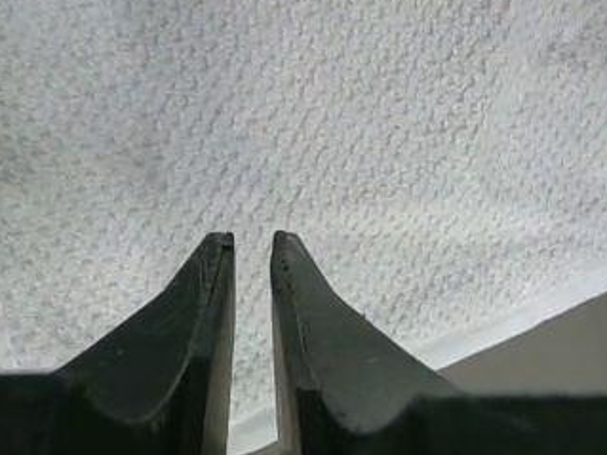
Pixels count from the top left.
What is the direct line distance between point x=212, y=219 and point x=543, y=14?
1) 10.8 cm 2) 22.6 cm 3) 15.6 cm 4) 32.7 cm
1
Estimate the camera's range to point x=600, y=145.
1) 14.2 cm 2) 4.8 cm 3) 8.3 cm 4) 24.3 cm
4
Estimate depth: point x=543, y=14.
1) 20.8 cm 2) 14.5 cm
1
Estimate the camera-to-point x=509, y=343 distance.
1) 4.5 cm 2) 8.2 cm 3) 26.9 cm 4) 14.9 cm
3
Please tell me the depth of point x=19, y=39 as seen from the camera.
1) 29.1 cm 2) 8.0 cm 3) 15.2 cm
3
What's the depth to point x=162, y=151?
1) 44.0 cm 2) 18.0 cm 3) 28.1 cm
2
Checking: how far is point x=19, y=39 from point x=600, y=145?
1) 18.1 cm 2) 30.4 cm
1
